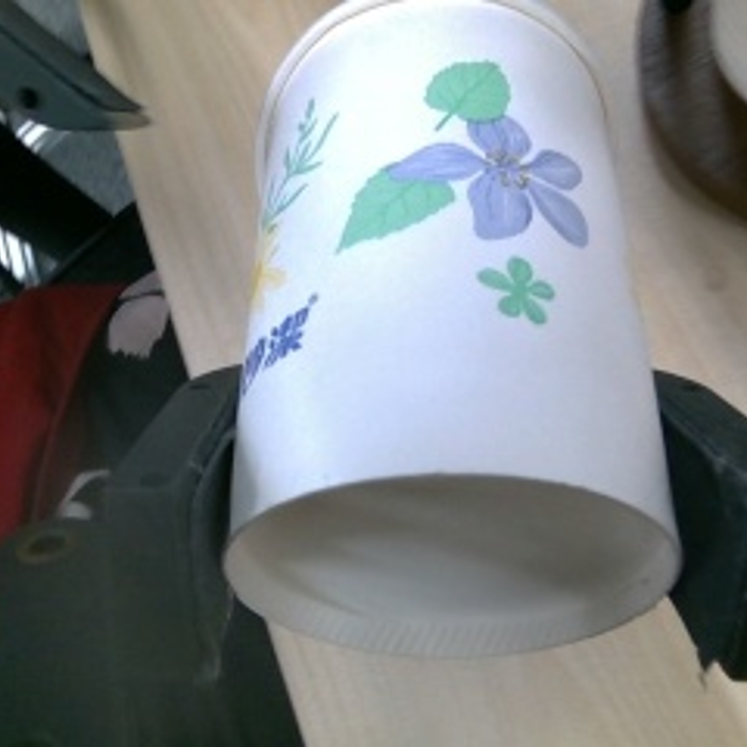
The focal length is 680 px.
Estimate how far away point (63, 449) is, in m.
0.285
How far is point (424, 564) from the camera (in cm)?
7.3
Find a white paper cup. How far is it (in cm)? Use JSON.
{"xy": [493, 384], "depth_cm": 5.8}
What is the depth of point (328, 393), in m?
0.061
